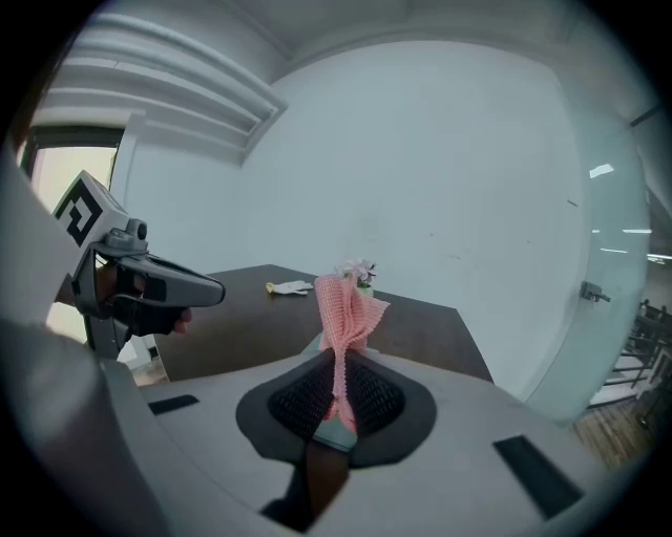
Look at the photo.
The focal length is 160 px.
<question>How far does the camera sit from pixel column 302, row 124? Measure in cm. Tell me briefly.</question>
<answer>The camera sees pixel column 302, row 124 at a depth of 93.7 cm.</answer>
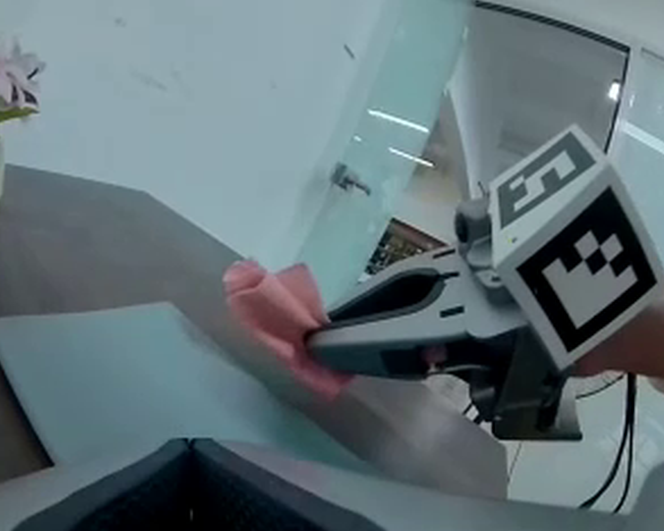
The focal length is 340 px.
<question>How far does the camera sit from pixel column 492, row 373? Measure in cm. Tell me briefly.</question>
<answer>The camera sees pixel column 492, row 373 at a depth of 19.8 cm.</answer>
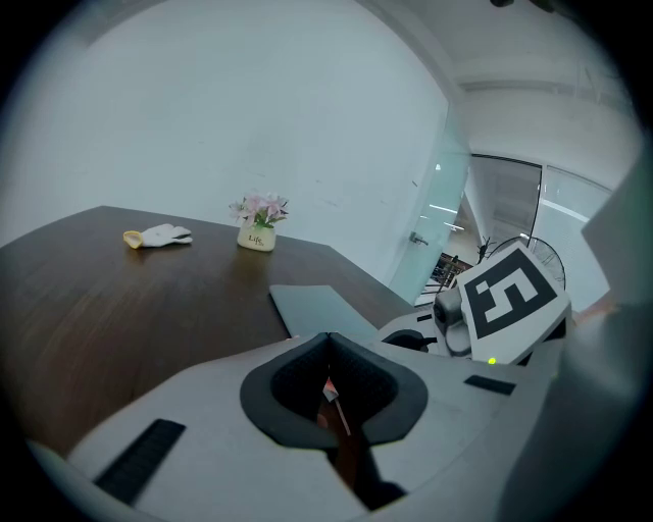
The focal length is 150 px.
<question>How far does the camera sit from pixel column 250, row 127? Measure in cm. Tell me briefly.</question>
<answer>The camera sees pixel column 250, row 127 at a depth of 51.7 cm.</answer>
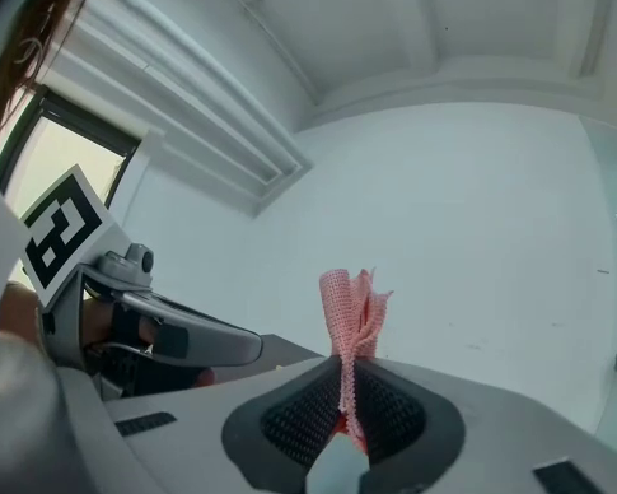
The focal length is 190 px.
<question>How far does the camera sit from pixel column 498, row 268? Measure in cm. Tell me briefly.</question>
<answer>The camera sees pixel column 498, row 268 at a depth of 65.1 cm.</answer>
